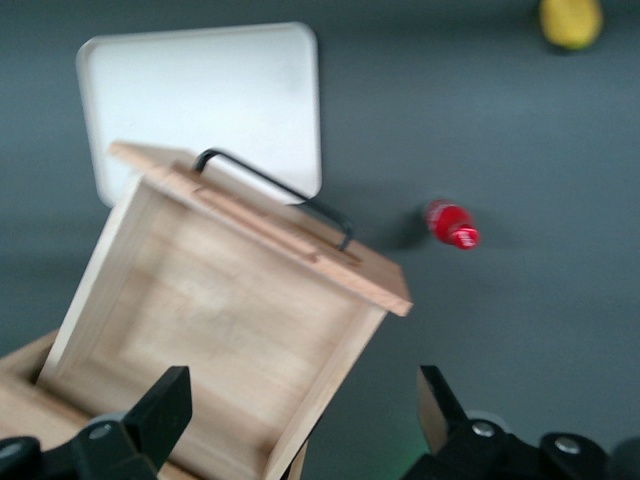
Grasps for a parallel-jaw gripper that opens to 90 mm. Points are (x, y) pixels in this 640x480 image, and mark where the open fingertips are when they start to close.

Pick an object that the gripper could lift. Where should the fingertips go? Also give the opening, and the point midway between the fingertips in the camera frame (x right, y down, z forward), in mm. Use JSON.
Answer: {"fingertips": [[449, 203], [464, 261]], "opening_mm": 75, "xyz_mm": [160, -9, 463]}

